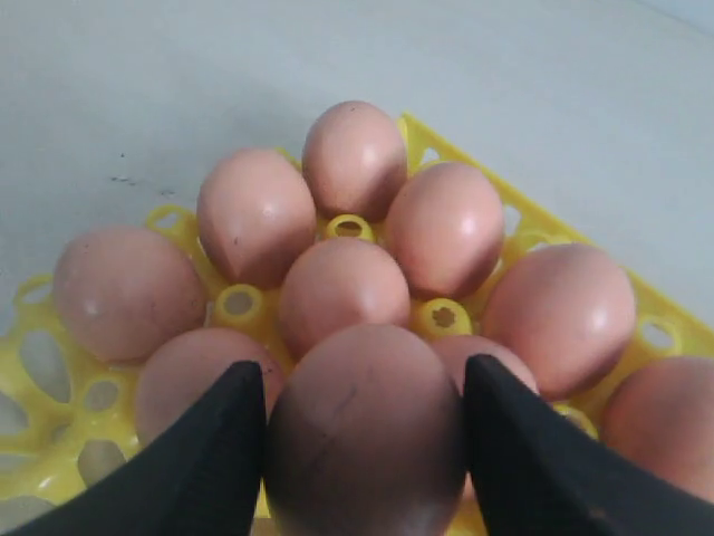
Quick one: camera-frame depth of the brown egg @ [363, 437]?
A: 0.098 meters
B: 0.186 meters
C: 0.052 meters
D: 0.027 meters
A
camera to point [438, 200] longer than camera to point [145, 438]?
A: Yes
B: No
A
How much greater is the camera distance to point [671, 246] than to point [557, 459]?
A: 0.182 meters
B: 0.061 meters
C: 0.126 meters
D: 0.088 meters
A
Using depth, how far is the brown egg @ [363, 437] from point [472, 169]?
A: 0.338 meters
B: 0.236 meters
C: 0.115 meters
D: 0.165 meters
C
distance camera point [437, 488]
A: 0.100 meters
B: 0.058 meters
A
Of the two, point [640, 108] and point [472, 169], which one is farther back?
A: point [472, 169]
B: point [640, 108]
B
